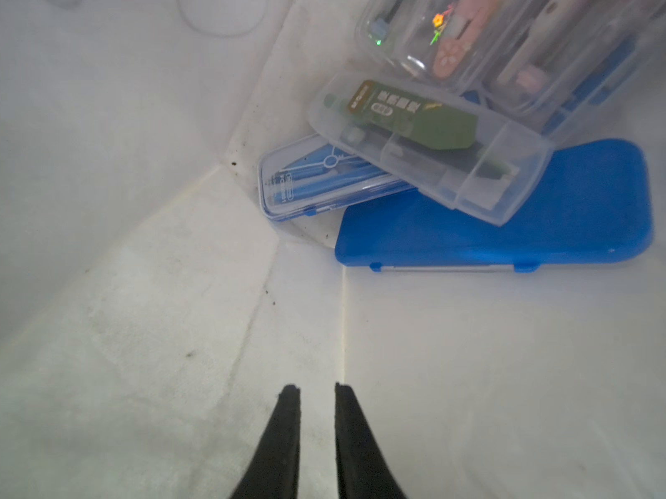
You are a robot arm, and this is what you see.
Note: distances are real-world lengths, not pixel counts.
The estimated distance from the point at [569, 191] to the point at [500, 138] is 0.04m.
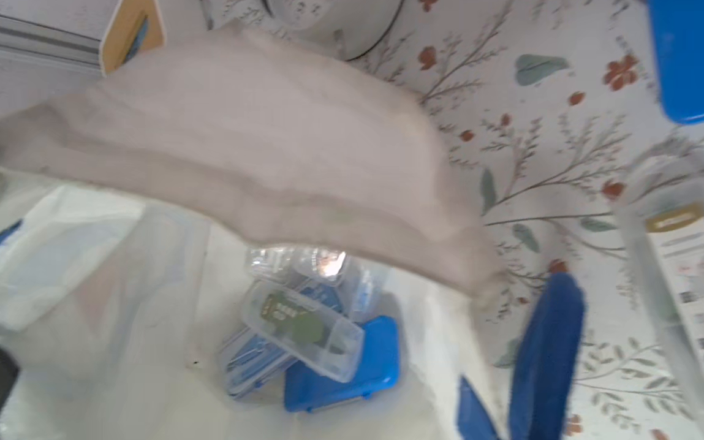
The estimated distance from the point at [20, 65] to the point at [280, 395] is 0.58m.
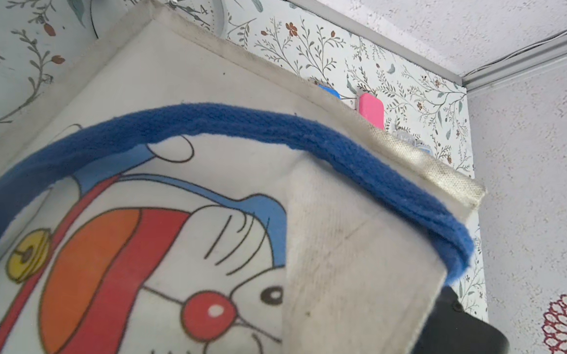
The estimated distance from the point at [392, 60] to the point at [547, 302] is 0.57m.
